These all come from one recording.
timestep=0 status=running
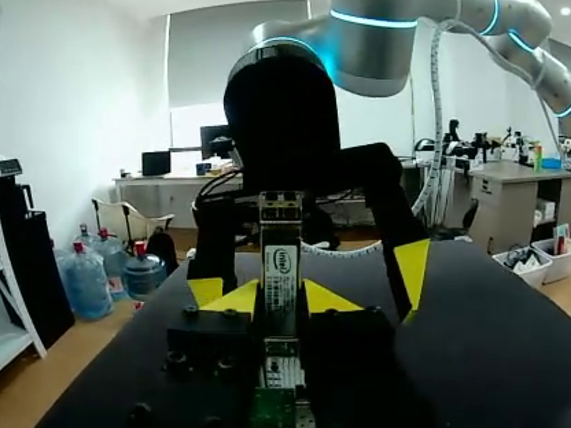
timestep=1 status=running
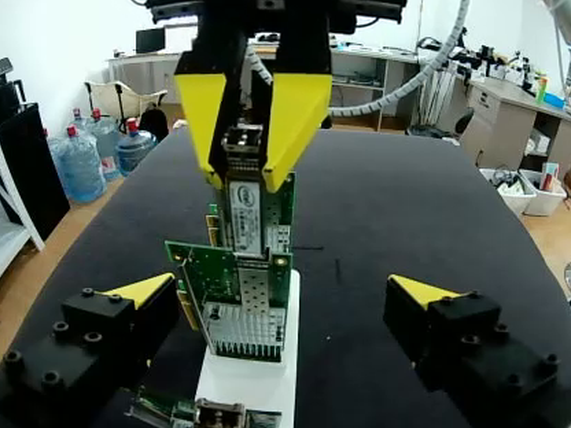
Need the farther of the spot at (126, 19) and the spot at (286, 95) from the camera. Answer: spot at (126, 19)
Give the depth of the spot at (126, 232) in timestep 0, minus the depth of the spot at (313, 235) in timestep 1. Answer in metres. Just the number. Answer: 1.45
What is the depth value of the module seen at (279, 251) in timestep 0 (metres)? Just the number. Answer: 0.10
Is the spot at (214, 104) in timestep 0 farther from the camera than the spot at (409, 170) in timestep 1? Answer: yep
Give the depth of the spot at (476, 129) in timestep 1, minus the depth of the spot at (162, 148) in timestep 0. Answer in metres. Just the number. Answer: -1.43
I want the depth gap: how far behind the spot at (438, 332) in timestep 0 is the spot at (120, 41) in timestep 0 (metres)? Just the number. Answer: 1.86
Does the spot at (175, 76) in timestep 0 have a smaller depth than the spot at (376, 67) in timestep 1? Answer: nope
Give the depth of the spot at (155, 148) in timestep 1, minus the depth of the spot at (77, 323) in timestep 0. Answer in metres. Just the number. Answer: -0.82
